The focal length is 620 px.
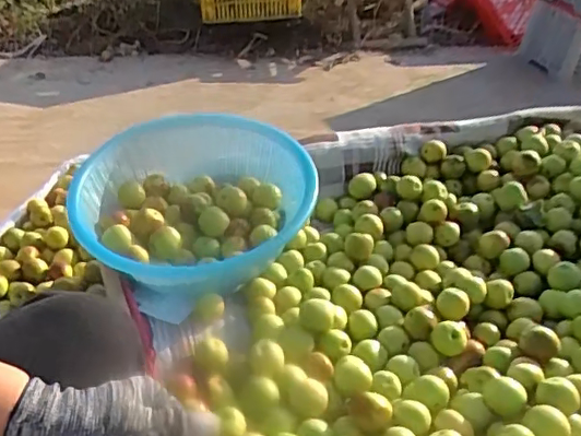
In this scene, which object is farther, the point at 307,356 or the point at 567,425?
the point at 307,356

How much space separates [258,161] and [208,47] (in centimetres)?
130.4

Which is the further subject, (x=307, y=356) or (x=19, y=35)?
(x=19, y=35)

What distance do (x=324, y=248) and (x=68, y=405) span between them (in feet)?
1.392

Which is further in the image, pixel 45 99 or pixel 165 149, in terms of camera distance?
pixel 45 99

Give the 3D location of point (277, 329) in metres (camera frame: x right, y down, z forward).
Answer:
(-0.013, 0.115, 0.632)

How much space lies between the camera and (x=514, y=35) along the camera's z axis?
2232 millimetres

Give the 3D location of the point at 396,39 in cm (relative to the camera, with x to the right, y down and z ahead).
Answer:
(36.2, -60.7, 219.6)

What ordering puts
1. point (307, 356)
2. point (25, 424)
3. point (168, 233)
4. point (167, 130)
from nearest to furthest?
point (25, 424) < point (307, 356) < point (168, 233) < point (167, 130)

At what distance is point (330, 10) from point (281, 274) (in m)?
1.703

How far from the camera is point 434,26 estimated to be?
225.1cm

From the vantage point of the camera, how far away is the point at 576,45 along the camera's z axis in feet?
6.934

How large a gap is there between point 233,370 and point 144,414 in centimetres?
19.7

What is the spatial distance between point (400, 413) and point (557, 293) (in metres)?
0.257

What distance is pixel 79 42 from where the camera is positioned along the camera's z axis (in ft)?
6.536

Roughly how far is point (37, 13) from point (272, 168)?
63.21 inches

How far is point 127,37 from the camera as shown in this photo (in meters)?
1.922

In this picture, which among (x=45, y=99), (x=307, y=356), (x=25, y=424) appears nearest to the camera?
(x=25, y=424)

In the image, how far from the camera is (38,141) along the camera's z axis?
59.76 inches

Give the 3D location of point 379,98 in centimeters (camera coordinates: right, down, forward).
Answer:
(27.1, -36.3, 194.9)

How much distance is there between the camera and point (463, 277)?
698 mm

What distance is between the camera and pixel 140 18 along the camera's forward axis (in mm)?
1882

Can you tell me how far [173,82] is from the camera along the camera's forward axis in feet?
6.014
